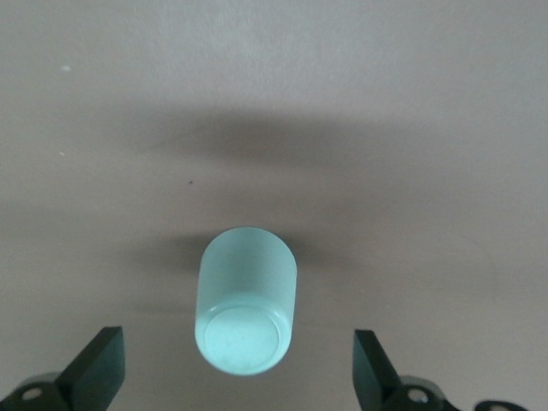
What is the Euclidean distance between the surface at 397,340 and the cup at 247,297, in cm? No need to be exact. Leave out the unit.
17
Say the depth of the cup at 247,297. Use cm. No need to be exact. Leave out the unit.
22
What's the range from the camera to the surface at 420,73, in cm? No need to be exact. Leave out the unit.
26
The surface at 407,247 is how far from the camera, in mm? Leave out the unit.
299
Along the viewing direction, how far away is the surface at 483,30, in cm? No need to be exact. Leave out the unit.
25
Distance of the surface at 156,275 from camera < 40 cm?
Yes
